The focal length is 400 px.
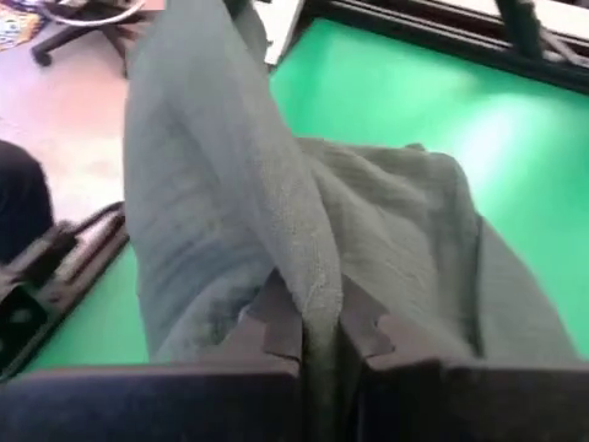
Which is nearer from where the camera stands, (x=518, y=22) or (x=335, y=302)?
(x=335, y=302)

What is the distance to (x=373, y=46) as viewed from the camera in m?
0.427

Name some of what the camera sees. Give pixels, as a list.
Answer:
- ridge [201,123]

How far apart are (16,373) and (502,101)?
17.20 inches

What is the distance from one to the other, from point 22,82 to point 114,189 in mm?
755

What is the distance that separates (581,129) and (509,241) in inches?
6.41

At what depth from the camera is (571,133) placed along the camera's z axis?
0.369 meters

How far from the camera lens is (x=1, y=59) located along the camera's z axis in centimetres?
163.3

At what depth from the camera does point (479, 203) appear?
31.0 centimetres

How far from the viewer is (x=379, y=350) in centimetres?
6.3

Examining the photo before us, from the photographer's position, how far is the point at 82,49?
5.610 ft

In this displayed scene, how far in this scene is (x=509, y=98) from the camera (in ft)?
1.287

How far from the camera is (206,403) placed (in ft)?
0.113

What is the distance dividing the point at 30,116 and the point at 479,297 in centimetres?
172.1

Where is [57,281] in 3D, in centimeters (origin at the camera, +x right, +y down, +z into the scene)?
(-14.6, 3.7, 23.3)

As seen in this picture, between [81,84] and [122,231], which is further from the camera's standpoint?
[81,84]

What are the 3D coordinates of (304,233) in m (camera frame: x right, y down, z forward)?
(0.002, 0.003, 0.086)

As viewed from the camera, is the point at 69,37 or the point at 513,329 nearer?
the point at 513,329
